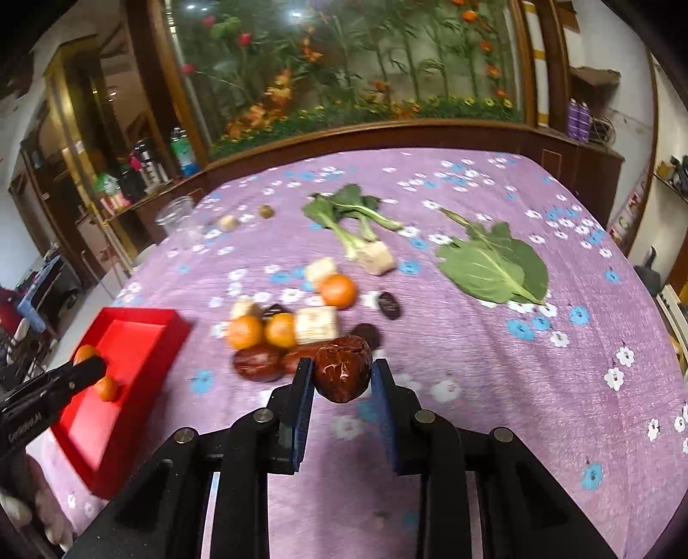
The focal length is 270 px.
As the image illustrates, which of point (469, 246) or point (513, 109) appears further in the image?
point (513, 109)

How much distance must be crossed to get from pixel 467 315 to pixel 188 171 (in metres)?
1.62

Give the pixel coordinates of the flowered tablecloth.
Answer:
(516, 387)

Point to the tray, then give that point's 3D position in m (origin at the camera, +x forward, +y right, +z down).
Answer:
[129,340], at (0.287, -0.302, 0.063)

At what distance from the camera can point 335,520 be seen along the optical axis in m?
0.12

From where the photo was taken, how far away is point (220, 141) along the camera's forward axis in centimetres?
121.4

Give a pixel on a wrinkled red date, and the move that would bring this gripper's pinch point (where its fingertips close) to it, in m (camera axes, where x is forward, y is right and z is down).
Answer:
(342, 366), offset (-0.021, 0.000, -0.007)

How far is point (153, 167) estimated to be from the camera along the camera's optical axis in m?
1.32

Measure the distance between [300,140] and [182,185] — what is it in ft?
2.43

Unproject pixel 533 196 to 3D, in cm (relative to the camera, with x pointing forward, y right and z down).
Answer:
(33.6, 33.0, -17.0)

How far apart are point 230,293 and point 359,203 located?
22.0 cm

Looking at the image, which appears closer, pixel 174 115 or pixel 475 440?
pixel 475 440

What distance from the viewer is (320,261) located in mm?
268

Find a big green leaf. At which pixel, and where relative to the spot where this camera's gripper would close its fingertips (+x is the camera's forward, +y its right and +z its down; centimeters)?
[495, 267], offset (9.9, 15.2, -6.6)

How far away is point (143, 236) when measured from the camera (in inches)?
68.66

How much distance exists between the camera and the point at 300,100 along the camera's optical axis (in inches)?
40.69

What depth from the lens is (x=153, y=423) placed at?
0.19m

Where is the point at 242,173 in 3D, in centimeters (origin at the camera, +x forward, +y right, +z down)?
(127.2, -53.9, -68.2)

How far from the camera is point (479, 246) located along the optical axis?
25.5cm

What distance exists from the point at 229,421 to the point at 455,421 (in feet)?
0.57

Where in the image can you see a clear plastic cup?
(174, 213)

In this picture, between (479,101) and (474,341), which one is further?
(479,101)
